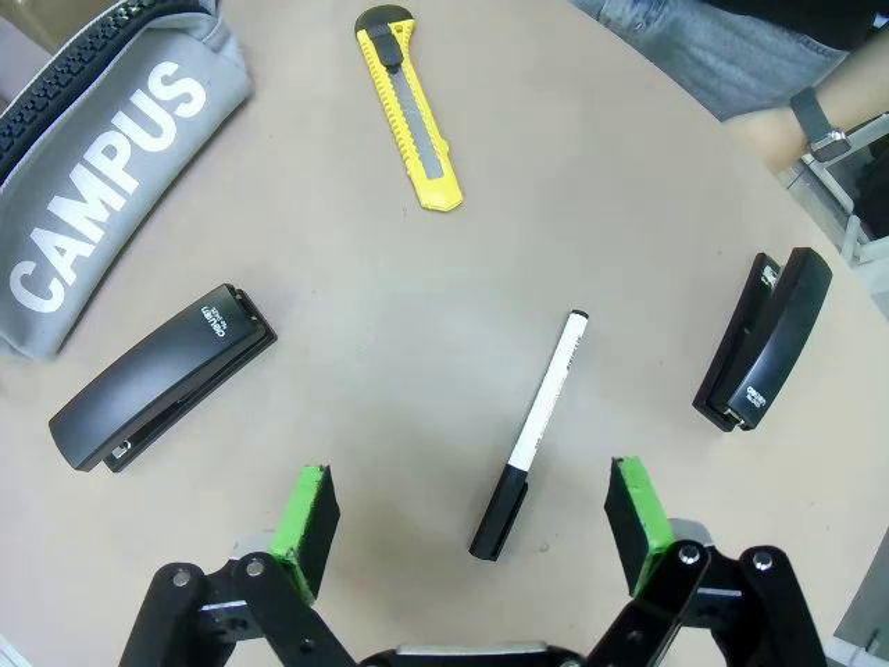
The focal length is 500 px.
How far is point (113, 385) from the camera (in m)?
0.19
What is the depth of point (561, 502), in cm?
25.2
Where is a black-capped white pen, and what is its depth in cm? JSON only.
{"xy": [535, 431], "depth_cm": 25.2}
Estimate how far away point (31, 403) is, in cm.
22.2
